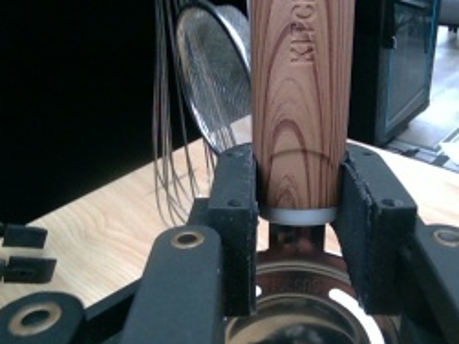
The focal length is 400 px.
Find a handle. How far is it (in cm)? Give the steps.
Pixel: (302, 57)
Edge pixels: (251, 86), (350, 86)
Span in the image = 350 − 251 = 99 px
Physical span ≈ 2.4 cm
Distance = focal length × physical span ÷ span in the image = 400 × 2.4 ÷ 99 = 9.7 cm
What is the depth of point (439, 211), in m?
0.456
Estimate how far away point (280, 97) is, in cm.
9.4
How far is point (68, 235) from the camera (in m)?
0.487
